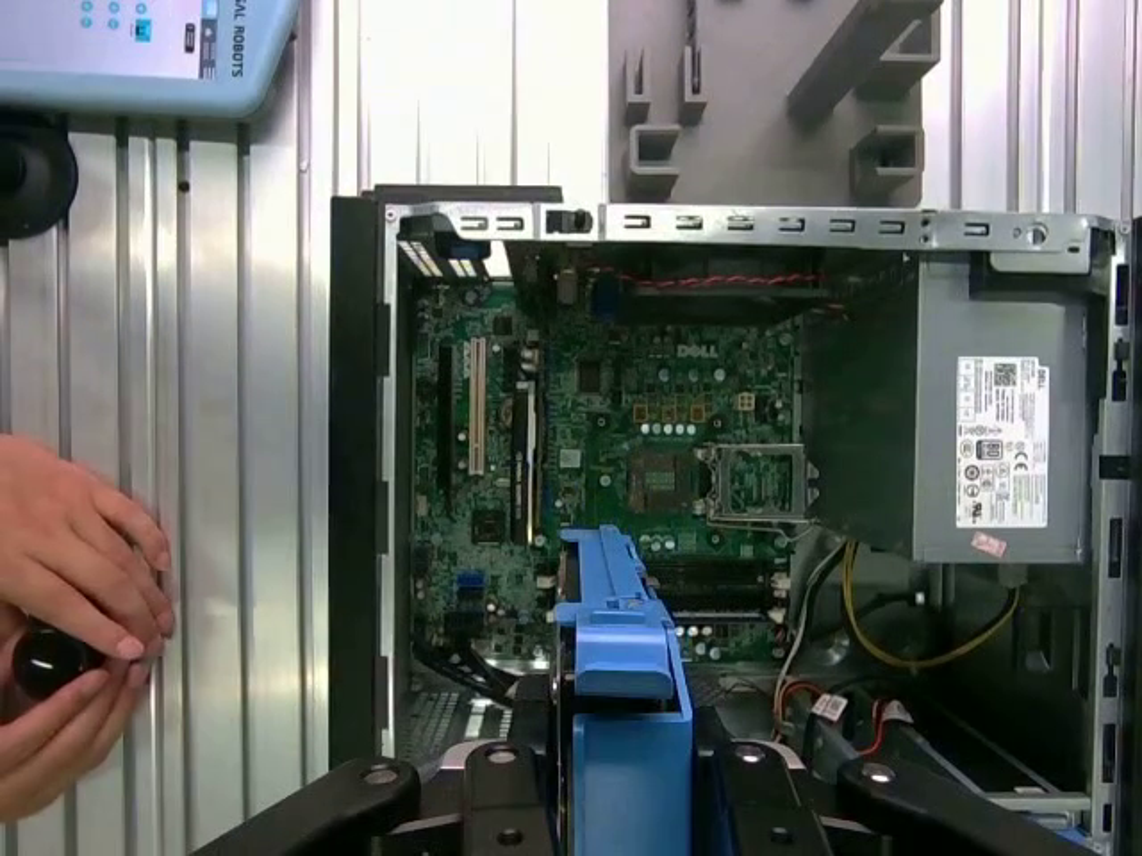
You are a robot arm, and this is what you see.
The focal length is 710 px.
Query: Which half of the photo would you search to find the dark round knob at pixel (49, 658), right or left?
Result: left
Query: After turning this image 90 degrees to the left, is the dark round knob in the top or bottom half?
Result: bottom
